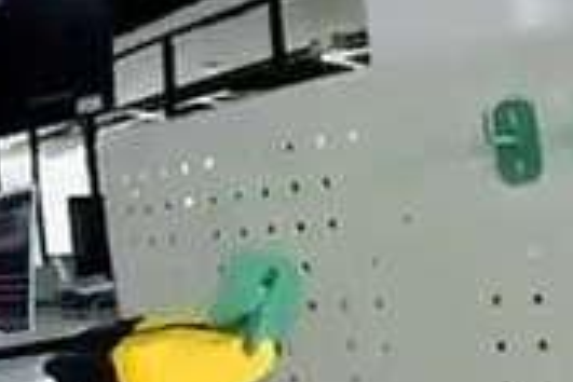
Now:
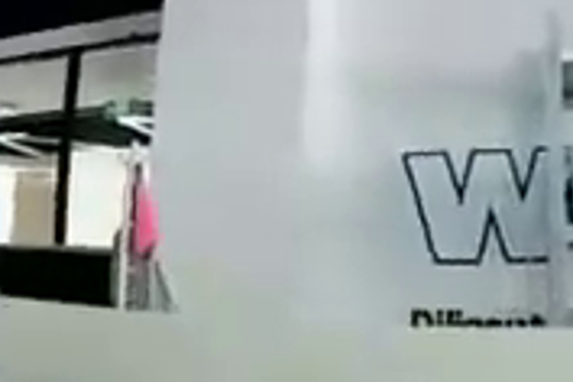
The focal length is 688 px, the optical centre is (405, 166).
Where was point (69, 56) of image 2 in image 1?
[268, 4]
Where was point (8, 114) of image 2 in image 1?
[214, 73]
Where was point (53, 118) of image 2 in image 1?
[258, 69]
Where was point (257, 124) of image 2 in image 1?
[472, 27]
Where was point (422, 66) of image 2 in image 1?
out of view
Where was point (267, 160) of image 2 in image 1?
hidden
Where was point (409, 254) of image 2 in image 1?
out of view
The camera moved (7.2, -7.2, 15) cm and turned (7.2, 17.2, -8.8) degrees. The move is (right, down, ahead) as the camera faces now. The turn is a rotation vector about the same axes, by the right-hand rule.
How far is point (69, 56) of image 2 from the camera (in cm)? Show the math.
In image 1: (268, 4)
Lens distortion: too large to triangulate
Depth by eye ≈ 382.5 cm
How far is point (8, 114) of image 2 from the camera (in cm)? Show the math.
In image 1: (214, 73)
Lens distortion: too large to triangulate
Depth by eye ≈ 389.6 cm
